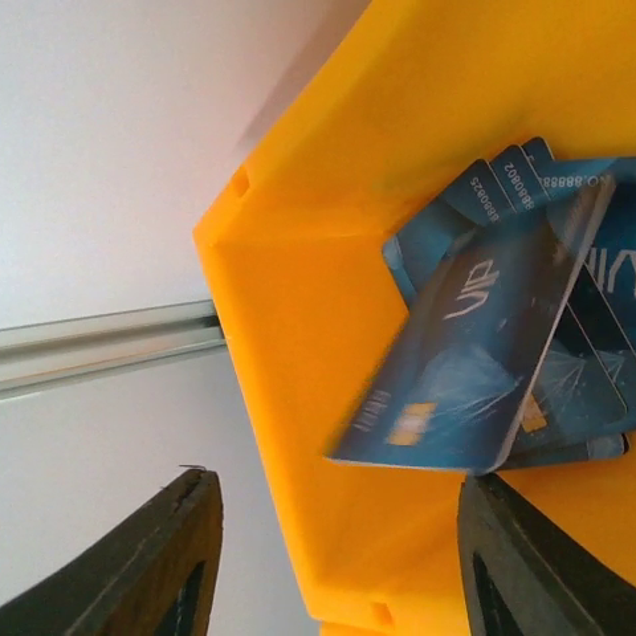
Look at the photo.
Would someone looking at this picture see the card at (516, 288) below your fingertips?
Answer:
No.
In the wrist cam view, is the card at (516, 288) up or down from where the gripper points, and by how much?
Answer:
Up: 0.023 meters.
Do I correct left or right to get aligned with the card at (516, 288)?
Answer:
Right.
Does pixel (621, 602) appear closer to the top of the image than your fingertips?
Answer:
No.
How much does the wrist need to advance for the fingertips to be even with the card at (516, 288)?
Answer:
0.045 meters.
